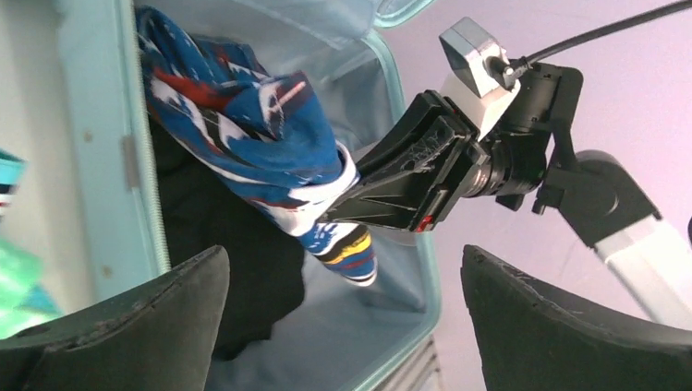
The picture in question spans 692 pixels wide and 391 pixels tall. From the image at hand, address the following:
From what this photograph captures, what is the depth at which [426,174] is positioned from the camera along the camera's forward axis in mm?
304

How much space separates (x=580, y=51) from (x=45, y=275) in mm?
736

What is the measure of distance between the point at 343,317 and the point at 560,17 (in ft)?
1.899

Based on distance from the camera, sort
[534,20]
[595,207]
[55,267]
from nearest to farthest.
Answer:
[55,267]
[595,207]
[534,20]

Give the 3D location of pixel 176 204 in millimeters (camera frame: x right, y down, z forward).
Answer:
(-136, 7, 320)

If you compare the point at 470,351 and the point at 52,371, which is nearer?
the point at 52,371

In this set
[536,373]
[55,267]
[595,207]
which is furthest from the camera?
[595,207]

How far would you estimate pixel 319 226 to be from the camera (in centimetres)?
30.9

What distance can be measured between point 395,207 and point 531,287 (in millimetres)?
225

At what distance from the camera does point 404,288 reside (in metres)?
0.574

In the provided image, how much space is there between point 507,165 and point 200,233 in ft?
0.870

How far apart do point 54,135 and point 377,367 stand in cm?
35.0

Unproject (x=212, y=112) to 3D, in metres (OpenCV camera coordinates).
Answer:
(-0.087, -0.055, 0.262)

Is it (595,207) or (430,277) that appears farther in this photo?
(430,277)

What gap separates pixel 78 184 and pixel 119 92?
11.1 cm

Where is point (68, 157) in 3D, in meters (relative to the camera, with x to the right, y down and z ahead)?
(-0.211, -0.029, 0.302)

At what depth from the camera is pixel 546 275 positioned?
685mm

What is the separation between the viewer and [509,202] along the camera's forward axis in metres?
0.365

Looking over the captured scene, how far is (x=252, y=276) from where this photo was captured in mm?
375

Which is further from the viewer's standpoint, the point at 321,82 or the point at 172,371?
the point at 321,82

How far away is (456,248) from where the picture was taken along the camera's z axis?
2.501 feet

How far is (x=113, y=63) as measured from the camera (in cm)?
24.0

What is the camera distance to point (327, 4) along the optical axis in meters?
0.459
